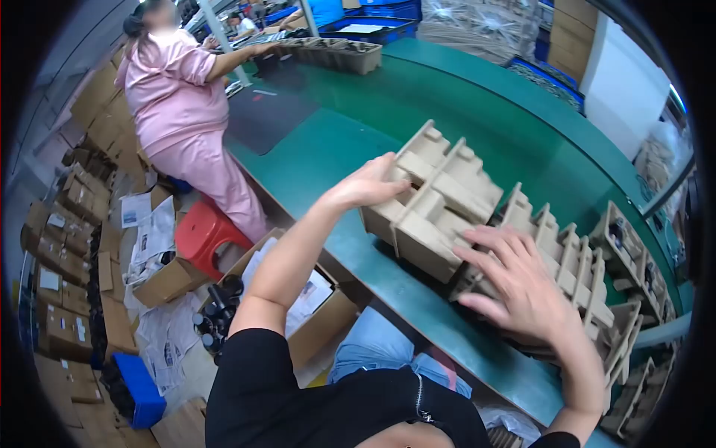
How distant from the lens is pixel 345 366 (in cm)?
49.0

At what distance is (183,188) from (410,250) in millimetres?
2366

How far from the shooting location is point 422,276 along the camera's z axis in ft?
1.474

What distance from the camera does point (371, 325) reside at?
1.851 ft

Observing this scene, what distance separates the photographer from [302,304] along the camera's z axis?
84.7 centimetres

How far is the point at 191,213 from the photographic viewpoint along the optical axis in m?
1.033

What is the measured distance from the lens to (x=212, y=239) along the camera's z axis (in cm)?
94.7

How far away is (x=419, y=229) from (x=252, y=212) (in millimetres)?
893

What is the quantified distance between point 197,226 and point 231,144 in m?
0.484

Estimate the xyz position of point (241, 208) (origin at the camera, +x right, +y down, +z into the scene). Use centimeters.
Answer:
(-50.0, -8.9, 94.0)

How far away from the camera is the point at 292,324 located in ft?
2.658

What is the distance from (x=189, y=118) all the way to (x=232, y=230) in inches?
22.95

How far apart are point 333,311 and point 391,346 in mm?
343

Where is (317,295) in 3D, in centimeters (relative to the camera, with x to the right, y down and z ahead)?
(-14.1, 26.4, 86.3)

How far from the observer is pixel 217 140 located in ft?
2.366

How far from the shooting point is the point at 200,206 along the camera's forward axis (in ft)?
3.445

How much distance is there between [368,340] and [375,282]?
194 millimetres

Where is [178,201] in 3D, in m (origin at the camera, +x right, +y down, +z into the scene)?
(-1.770, -0.267, 1.803)
